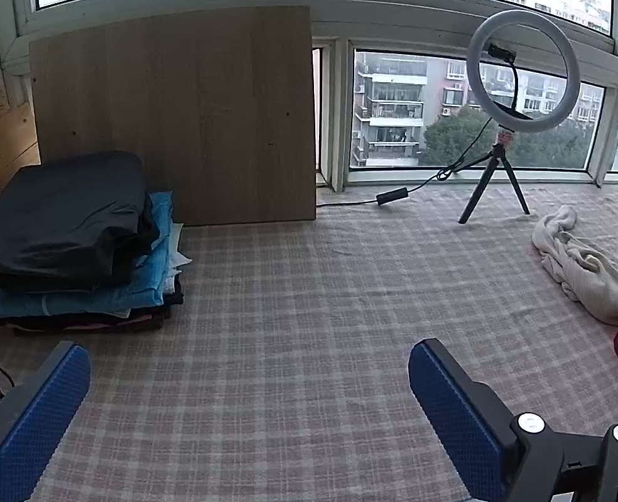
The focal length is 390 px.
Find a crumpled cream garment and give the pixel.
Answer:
(595, 267)

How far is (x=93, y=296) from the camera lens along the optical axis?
0.45 m

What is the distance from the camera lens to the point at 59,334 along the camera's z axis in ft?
1.56

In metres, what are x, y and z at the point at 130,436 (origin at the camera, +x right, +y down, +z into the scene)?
(-0.195, 0.217, 0.370)

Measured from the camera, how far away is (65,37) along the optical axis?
0.53m

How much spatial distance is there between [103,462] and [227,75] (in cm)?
62.7

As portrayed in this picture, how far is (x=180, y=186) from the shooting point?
699 mm

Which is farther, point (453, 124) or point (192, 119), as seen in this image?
point (453, 124)

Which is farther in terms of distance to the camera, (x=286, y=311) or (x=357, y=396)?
(x=286, y=311)

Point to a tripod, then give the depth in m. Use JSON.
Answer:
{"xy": [505, 134], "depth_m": 0.721}

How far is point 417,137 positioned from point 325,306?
0.55 meters

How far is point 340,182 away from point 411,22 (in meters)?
0.39

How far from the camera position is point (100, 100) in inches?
23.56

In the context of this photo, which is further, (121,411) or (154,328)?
(154,328)

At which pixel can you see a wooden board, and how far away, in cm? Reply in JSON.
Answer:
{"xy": [180, 117], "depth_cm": 64.1}

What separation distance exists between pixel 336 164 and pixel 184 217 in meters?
0.36

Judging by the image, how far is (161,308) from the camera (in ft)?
1.66

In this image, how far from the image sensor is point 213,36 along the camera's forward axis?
0.59 m

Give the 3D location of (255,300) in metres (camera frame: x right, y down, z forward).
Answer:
(-0.079, 0.074, 0.574)

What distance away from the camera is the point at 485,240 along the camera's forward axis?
0.73 m

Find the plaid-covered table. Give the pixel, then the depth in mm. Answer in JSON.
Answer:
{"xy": [286, 337], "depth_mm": 516}
